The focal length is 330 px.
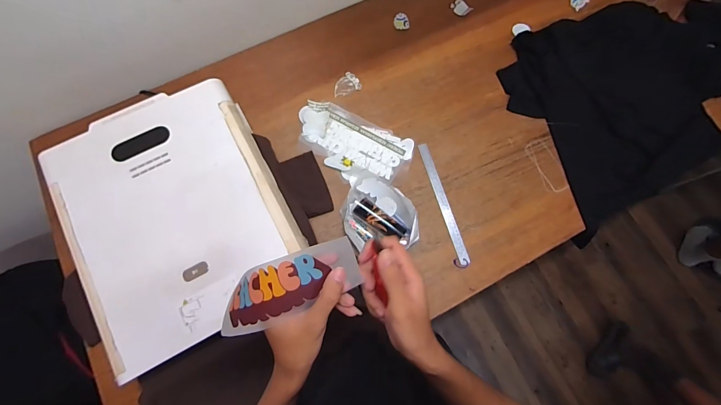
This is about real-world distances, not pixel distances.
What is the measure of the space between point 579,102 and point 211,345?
3.581 ft

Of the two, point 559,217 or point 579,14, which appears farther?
point 579,14

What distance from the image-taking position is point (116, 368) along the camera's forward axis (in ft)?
1.982

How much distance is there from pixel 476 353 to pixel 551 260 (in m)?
0.581

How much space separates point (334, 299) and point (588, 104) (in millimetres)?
956

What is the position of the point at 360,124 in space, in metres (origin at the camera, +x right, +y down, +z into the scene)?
(-0.001, -0.215, 0.920)

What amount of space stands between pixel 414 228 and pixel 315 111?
16.57 inches

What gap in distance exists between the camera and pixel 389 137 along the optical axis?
2.987 feet

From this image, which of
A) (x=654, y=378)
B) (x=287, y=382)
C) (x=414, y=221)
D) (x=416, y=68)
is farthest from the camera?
(x=654, y=378)

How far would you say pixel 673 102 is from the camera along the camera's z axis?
980mm

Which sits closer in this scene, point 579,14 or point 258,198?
point 258,198

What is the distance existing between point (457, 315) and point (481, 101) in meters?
1.029

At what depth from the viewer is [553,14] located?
104.7 centimetres

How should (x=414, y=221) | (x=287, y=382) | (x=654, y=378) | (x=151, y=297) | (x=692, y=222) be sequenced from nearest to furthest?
(x=287, y=382)
(x=151, y=297)
(x=414, y=221)
(x=654, y=378)
(x=692, y=222)

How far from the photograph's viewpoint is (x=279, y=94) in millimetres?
946

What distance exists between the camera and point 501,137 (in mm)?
927

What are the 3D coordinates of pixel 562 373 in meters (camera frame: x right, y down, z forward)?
(0.930, 0.788, 1.538)

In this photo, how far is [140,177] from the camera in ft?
2.253

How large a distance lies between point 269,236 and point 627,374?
1.814 meters

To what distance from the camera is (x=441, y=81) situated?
0.954m

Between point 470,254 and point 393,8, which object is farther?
point 393,8

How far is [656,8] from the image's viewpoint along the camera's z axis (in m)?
1.009

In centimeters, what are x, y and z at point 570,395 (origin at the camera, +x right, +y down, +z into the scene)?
(95.3, 87.7, 152.0)
